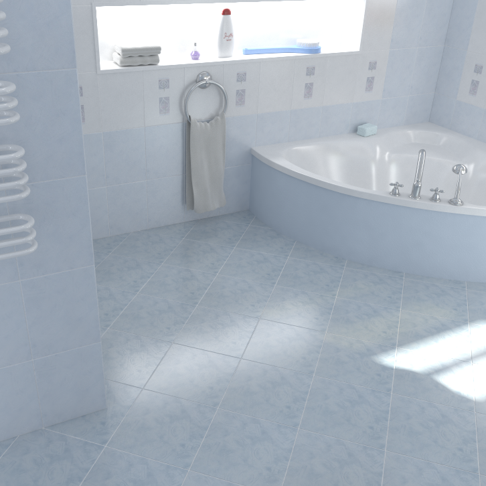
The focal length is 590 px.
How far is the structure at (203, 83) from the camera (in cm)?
353.9
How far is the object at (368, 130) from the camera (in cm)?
416.8
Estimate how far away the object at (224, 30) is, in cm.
354.7
